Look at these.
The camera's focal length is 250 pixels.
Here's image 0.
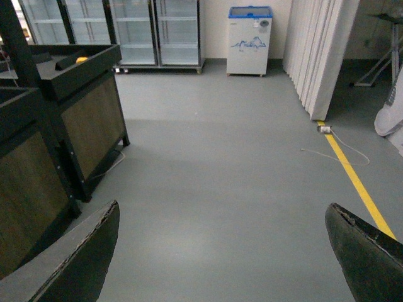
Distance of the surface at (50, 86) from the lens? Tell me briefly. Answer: Looks like 1082 mm.
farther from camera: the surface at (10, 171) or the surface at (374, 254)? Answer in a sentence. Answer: The surface at (10, 171) is further away.
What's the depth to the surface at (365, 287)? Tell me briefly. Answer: Looks like 79 mm.
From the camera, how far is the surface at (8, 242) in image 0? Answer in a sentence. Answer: I'd say 891 mm.
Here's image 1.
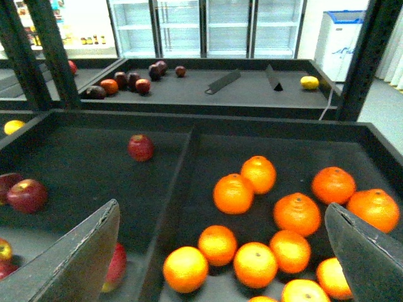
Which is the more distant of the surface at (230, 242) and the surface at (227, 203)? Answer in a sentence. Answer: The surface at (227, 203) is more distant.
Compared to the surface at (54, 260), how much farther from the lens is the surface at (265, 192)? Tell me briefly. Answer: Looks like 589 mm.
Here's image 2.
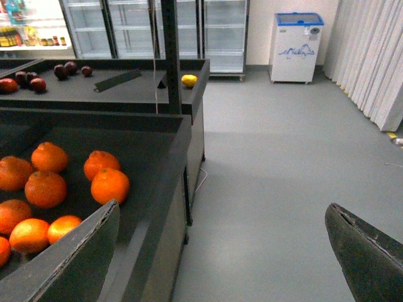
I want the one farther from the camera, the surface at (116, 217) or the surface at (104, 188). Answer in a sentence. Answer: The surface at (104, 188) is the more distant one.
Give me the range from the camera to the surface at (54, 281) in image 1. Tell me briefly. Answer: About 62 mm.
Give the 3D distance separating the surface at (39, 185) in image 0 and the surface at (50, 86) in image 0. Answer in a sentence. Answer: That's roughly 428 mm.
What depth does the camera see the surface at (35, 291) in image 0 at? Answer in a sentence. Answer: The depth is 58 mm.
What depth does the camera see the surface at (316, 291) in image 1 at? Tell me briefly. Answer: About 397 mm from the camera.
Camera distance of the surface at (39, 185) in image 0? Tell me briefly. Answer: Looks like 1037 mm.
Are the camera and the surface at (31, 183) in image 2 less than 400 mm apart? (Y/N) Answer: N
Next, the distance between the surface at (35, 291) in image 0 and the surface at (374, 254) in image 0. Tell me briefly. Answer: approx 92 mm
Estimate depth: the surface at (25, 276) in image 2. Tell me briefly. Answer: 62 mm or so.
